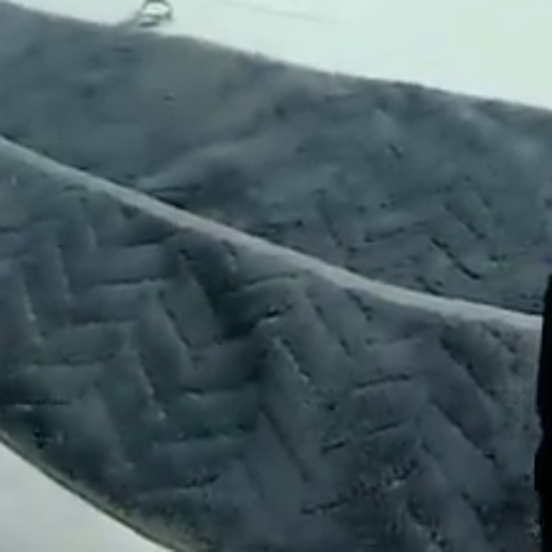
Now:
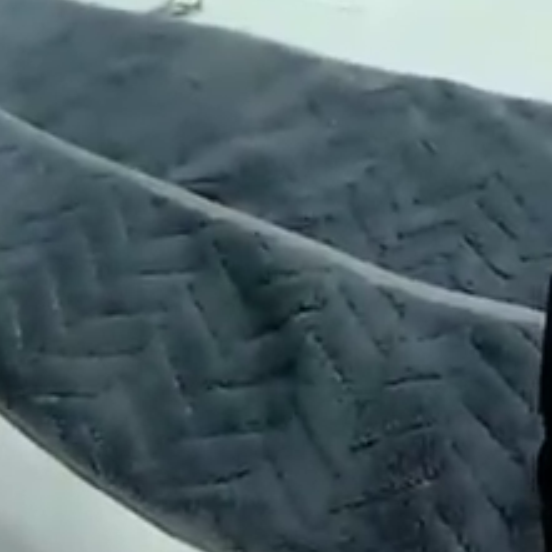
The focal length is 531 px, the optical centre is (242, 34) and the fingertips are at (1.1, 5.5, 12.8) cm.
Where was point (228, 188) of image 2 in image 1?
[197, 197]
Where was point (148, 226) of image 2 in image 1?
[118, 235]
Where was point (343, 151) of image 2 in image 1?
[311, 157]
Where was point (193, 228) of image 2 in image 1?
[162, 237]
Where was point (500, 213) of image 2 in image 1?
[468, 214]
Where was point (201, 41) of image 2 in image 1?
[170, 51]
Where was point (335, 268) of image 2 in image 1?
[303, 273]
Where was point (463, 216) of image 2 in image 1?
[431, 218]
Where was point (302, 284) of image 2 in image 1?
[268, 290]
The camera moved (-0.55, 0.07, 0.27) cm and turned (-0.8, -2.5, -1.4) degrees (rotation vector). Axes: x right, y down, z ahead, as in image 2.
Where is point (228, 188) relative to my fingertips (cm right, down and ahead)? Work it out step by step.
In image 1: (197, 197)
Lens distortion: too large to triangulate
Depth ≈ 20.4 cm
Right of the camera ≈ -0.6 cm
Down from the camera ≈ 6.1 cm
Offset = (right, down, depth) - fingertips = (-0.6, 6.1, 20.4) - (1.1, 5.5, 12.8) = (-1.7, 0.6, 7.6) cm
Between the fingers? no
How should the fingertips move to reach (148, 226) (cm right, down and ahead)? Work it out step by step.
In image 1: (118, 235)
Lens distortion: too large to triangulate
Depth ≈ 18.9 cm
Right of the camera ≈ -3.6 cm
Down from the camera ≈ 7.2 cm
Offset = (right, down, depth) - fingertips = (-3.6, 7.2, 18.9) - (1.1, 5.5, 12.8) = (-4.7, 1.7, 6.1) cm
Between the fingers? no
